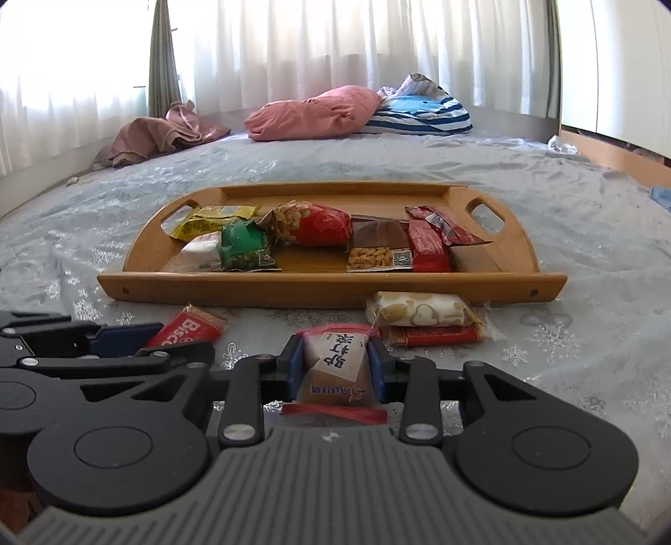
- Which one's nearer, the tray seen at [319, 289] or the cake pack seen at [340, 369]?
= cake pack
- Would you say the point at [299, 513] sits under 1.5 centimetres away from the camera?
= nope
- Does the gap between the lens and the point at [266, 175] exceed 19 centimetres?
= yep
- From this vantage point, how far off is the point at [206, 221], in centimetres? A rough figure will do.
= 29
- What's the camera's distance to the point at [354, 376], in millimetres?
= 120
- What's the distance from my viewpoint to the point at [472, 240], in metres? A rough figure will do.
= 0.23
